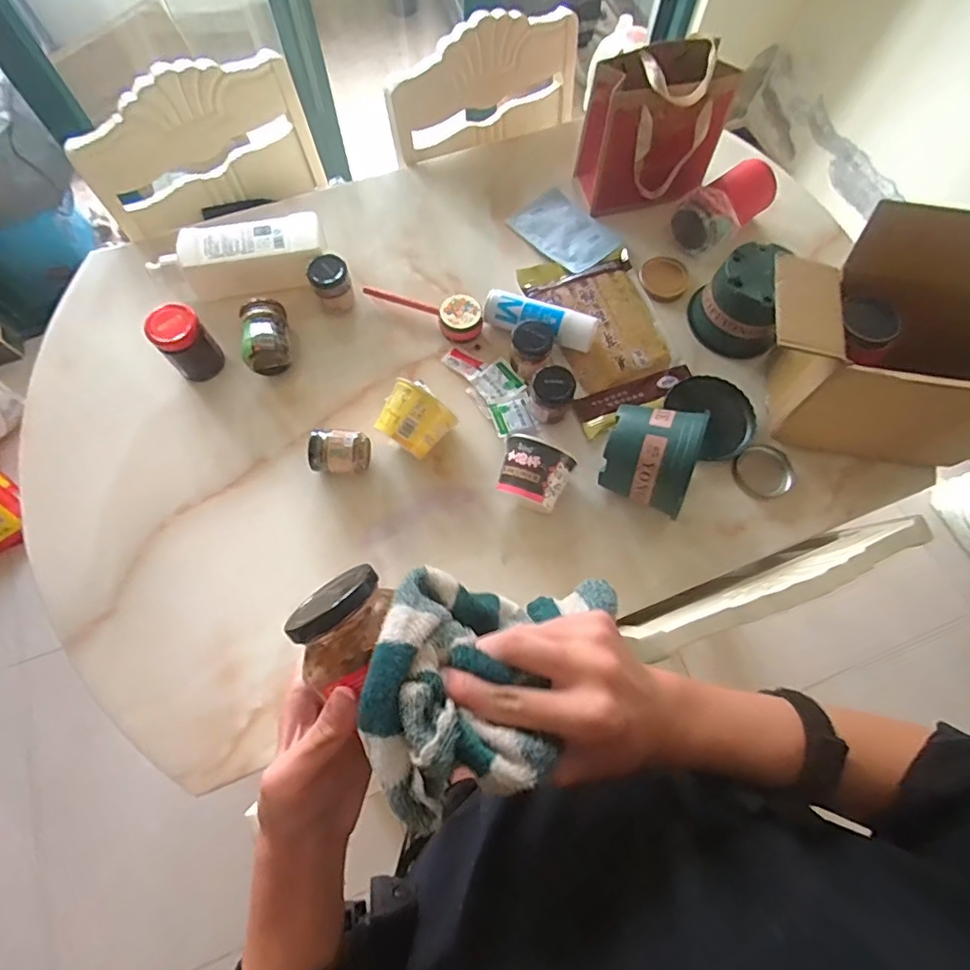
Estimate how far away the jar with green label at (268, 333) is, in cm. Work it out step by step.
Opposite edges: (264, 298), (267, 376)
True span ≈ 11.4 cm
Span in the image = sqrt((267 - 264)^2 + (376 - 298)^2) = 78 px
Focal length ≈ 550 px
Distance from the camera = focal length * true span / span in the image = 550 * 11.4 / 78 = 80.4 cm
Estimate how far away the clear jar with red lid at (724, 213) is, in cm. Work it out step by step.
Opposite edges: (673, 239), (775, 176)
True span ≈ 19.1 cm
Span in the image = sqrt((775 - 673)^2 + (239 - 176)^2) = 120 px
Distance from the camera = focal length * true span / span in the image = 550 * 19.1 / 120 = 87.5 cm
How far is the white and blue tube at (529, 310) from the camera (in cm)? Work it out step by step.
Opposite edges: (483, 304), (594, 336)
True span ≈ 17.0 cm
Span in the image = sqrt((594 - 483)^2 + (336 - 304)^2) = 116 px
Distance from the camera = focal length * true span / span in the image = 550 * 17.0 / 116 = 80.6 cm
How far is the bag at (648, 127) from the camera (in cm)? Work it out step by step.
Opposite edges: (656, 42), (656, 205)
True span ≈ 24.9 cm
Span in the image = 205 - 42 = 163 px
Distance from the camera = focal length * true span / span in the image = 550 * 24.9 / 163 = 84.0 cm
